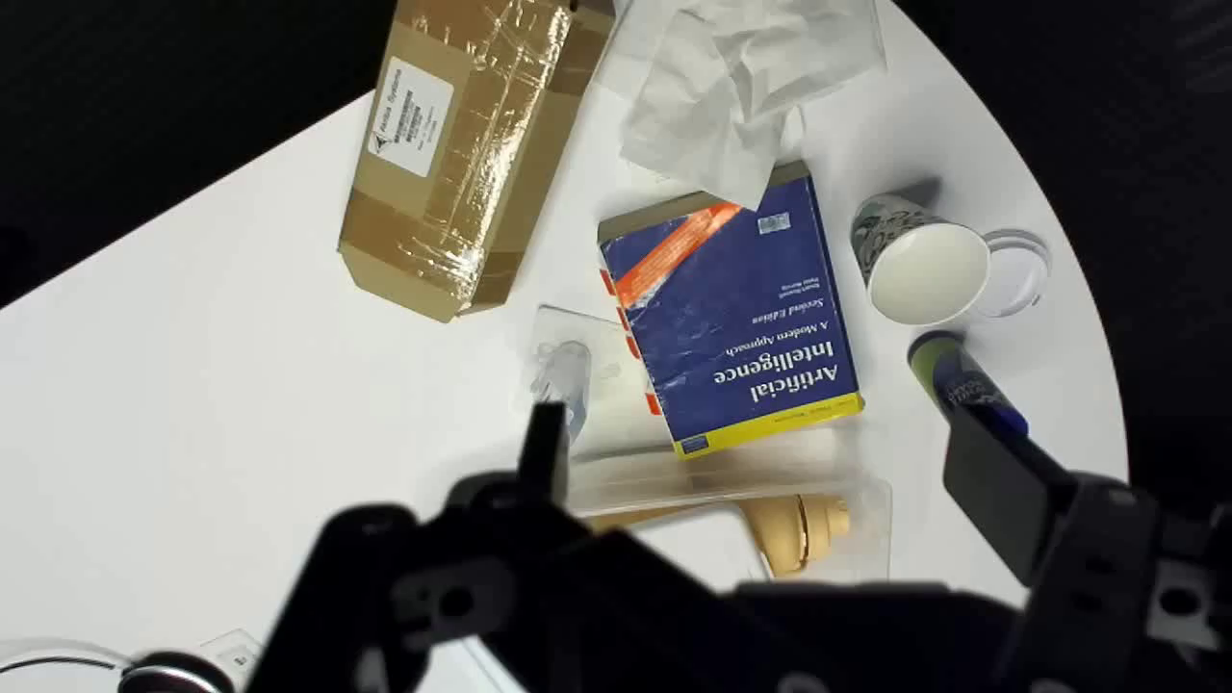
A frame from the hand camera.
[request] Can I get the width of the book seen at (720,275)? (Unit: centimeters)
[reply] 18.4 cm
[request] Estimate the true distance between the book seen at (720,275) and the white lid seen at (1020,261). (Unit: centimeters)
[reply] 27.2 cm
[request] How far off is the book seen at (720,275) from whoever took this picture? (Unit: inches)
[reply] 24.0 in
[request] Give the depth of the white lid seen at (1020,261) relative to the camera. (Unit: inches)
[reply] 24.8 in
